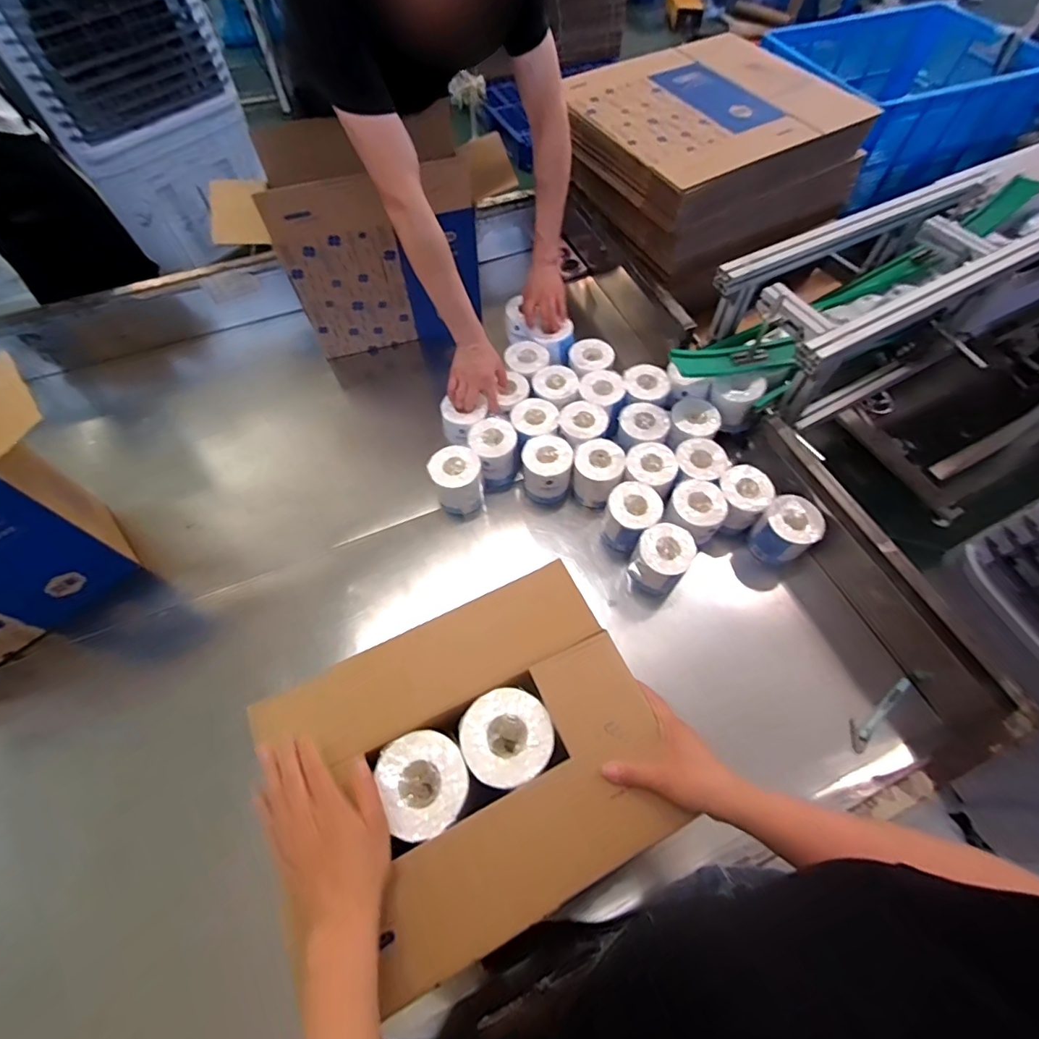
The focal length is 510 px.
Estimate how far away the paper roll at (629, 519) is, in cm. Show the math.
Opposite edges: (651, 487), (603, 543)
Physical size ≈ 14.3 cm
Apparent size = √((651 − 603)² + (543 − 487)²) = 74 px
Distance from the camera = focal length × physical size / apparent size = 510 × 14.3 / 74 = 98.6 cm
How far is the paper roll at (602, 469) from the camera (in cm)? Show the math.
Opposite edges: (598, 438), (598, 509)
Physical size ≈ 14.3 cm
Apparent size = 509 − 438 = 71 px
Distance from the camera = focal length × physical size / apparent size = 510 × 14.3 / 71 = 102.7 cm
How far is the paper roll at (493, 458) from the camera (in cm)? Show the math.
Opposite edges: (484, 418), (509, 487)
Physical size ≈ 15.4 cm
Apparent size = √((509 − 484)² + (487 − 418)²) = 73 px
Distance from the camera = focal length × physical size / apparent size = 510 × 15.4 / 73 = 107.6 cm
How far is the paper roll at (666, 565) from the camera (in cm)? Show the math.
Opposite edges: (678, 526), (642, 593)
Physical size ≈ 14.2 cm
Apparent size = √((678 − 642)² + (593 − 526)²) = 76 px
Distance from the camera = focal length × physical size / apparent size = 510 × 14.2 / 76 = 95.3 cm
